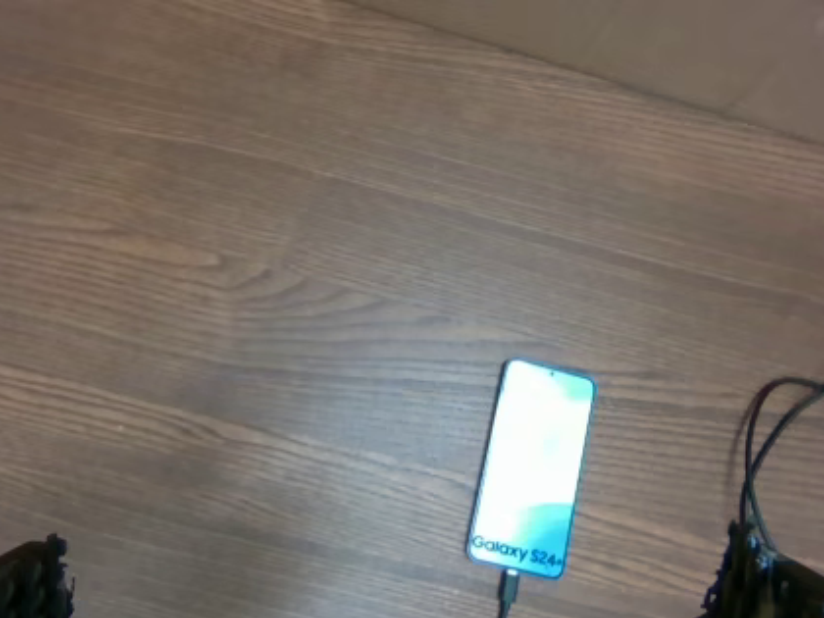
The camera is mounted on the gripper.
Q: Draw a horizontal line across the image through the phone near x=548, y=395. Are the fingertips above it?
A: no
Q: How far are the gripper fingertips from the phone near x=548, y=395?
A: approx. 42.8 cm
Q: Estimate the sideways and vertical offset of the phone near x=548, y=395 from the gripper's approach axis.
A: 13.7 cm right, 17.7 cm down
